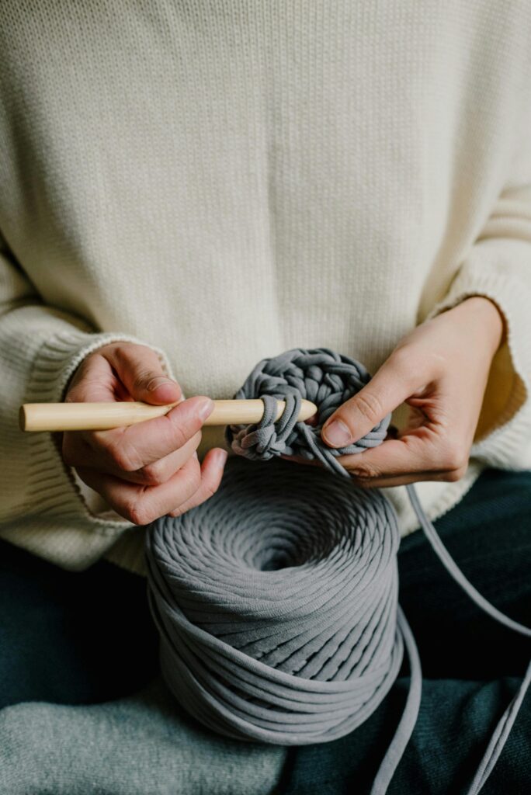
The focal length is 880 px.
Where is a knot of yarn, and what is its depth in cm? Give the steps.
Position in the image: (292, 389)
Edges: (225, 436), (369, 377)
Apparent span = sqrt((369 - 225)^2 + (436 - 377)^2) = 156 px
Physical span ≈ 8.7 cm
Depth = focal length * physical span / apparent span = 880 * 8.7 / 156 = 49.1 cm
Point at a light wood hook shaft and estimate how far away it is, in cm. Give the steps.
Position in the image: (136, 413)
Edges: (19, 418), (314, 408)
Apparent span = sqrt((314 - 19)^2 + (418 - 408)^2) = 295 px
Physical span ≈ 13.9 cm
Depth = focal length * physical span / apparent span = 880 * 13.9 / 295 = 41.5 cm
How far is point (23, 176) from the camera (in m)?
0.55
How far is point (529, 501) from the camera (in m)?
0.60
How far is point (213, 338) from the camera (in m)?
0.56
